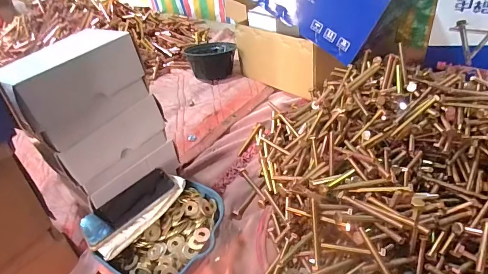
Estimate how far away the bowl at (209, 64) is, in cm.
104.4
